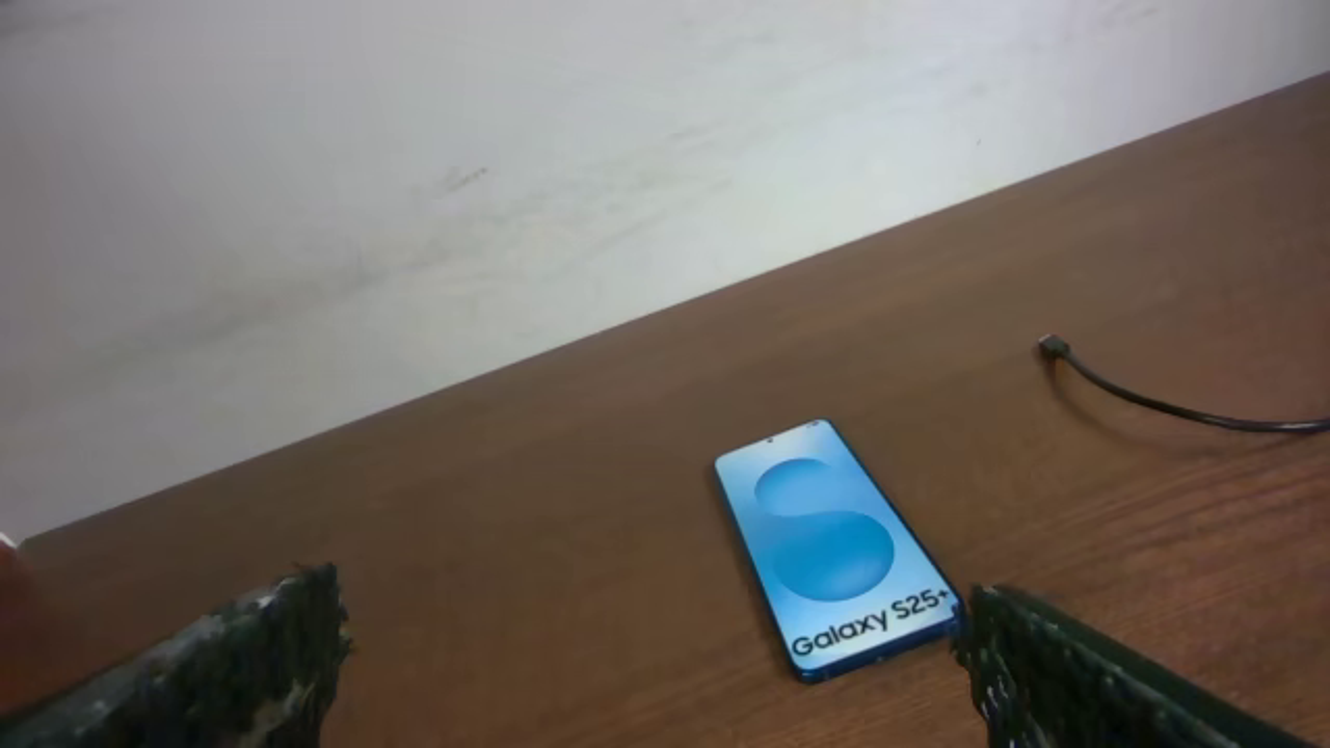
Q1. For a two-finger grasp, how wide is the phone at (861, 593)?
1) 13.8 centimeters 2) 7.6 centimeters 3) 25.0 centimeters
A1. 2

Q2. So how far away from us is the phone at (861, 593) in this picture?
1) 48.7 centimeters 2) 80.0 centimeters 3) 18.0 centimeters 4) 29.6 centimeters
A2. 4

